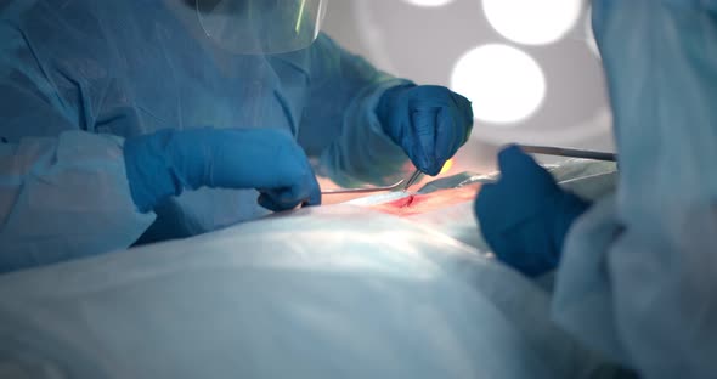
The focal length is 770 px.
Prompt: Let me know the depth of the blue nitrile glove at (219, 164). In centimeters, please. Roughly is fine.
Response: 83

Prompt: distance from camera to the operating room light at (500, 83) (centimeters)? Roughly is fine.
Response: 122

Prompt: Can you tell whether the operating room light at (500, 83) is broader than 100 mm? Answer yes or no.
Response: yes

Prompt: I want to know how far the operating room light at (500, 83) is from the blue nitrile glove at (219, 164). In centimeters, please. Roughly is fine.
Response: 55

